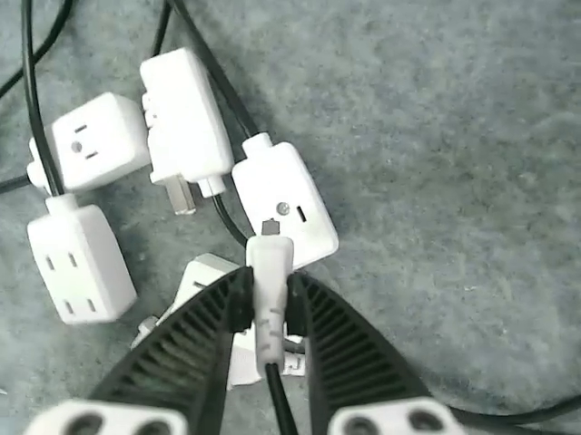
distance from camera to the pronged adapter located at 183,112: 17 centimetres.
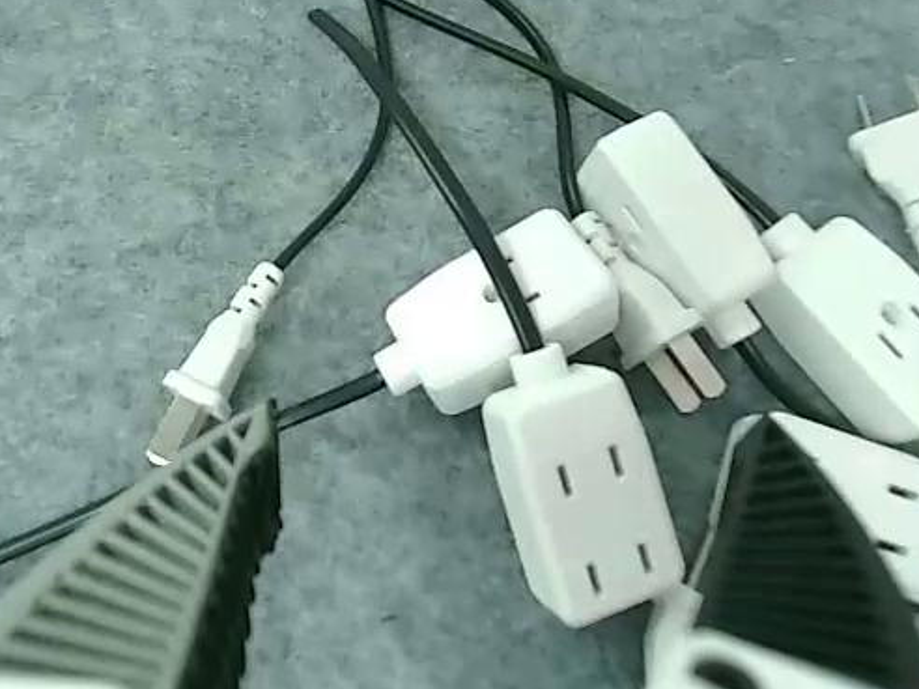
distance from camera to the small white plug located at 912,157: 19 centimetres.
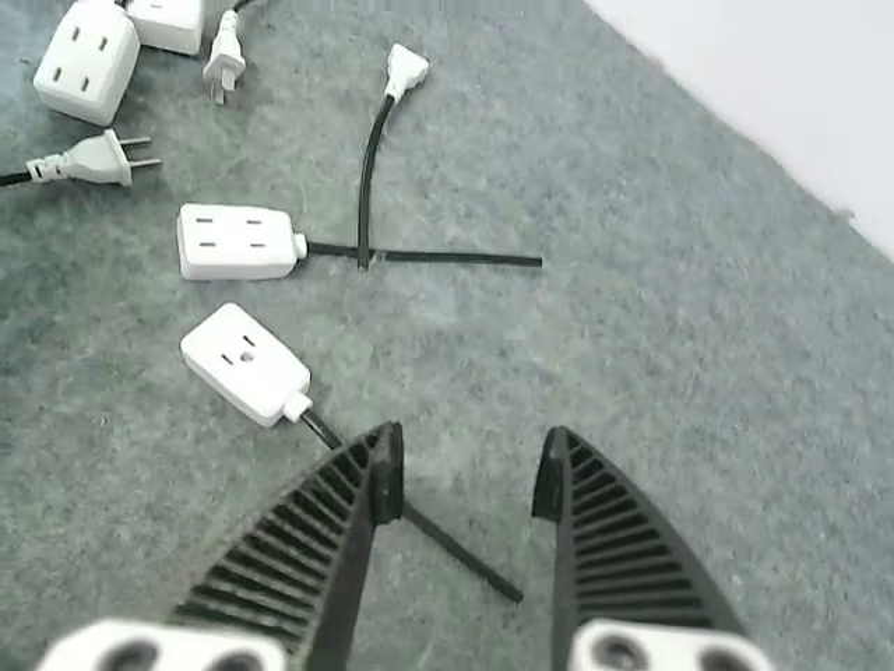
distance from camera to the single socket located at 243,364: 26 centimetres.
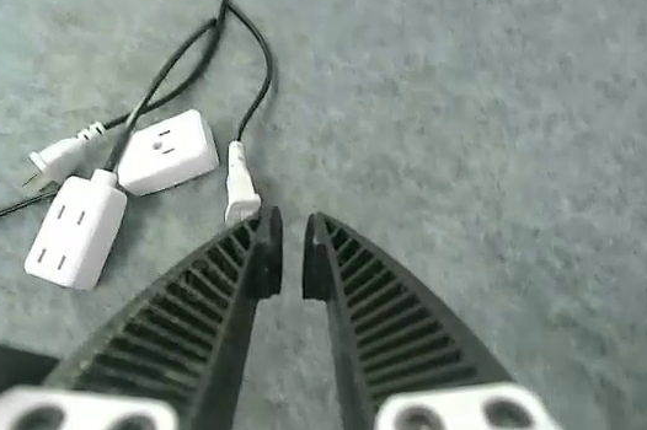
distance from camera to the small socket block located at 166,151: 29 centimetres.
